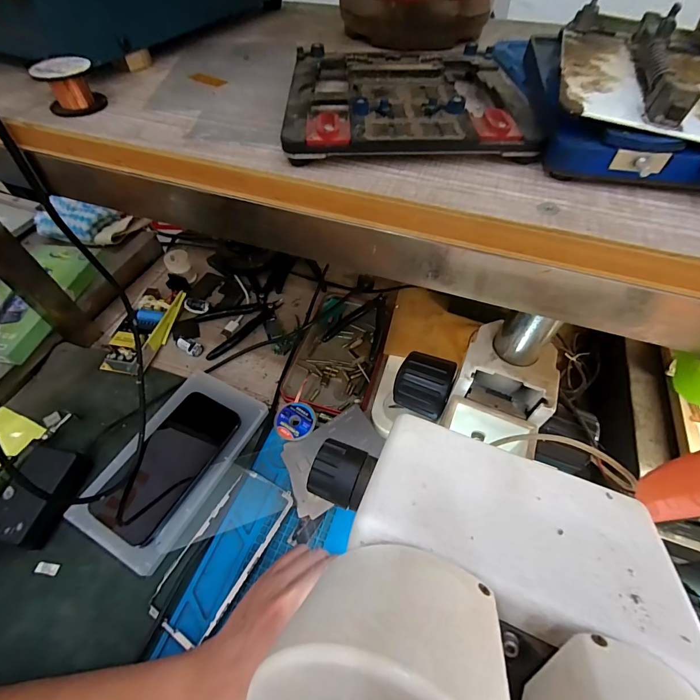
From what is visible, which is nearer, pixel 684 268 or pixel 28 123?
pixel 684 268

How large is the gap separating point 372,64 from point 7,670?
0.529m

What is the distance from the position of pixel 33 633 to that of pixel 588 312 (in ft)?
1.575

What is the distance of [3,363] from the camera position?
41.6 centimetres

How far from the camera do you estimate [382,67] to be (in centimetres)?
21.4

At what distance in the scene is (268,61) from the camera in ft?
0.810

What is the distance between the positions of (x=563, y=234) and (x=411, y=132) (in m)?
0.080

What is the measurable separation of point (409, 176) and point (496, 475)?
13.7 cm

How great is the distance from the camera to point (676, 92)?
5.28 inches

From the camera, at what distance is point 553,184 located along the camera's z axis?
0.159m

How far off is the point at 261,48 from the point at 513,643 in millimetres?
366

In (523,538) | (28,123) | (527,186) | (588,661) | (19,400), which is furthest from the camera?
(19,400)

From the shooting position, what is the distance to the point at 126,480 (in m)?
0.347

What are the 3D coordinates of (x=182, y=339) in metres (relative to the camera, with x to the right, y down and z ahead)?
(-0.220, -0.014, 0.467)

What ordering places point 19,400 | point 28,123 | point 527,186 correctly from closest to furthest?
point 527,186 → point 28,123 → point 19,400

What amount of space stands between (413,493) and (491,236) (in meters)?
0.110

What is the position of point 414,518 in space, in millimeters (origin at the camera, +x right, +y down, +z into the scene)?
(23, 59, 126)

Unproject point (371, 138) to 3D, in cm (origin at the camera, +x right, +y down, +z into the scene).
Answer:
(0.9, -9.4, 15.9)

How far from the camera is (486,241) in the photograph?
0.508ft

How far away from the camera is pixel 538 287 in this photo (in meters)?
0.163

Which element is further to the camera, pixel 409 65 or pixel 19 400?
pixel 19 400

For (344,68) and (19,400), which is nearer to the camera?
(344,68)

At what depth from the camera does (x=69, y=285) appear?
1.550 ft
